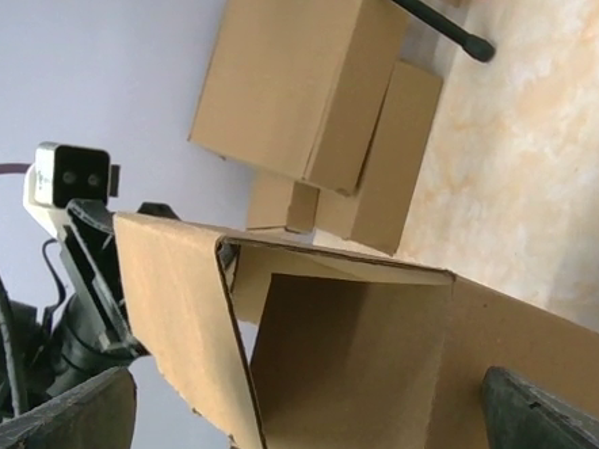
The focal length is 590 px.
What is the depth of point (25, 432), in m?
0.096
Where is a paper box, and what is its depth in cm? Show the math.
Location: (361, 217)
Edges: (352, 240), (410, 65)
Apparent span = √((410 − 352)² + (240 − 65)²) = 184 px
Real span ≈ 18.1 cm
Depth = focal length × real span ÷ apparent span = 590 × 18.1 ÷ 184 = 58.0 cm
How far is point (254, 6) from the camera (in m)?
0.658
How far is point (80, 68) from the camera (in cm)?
67.4
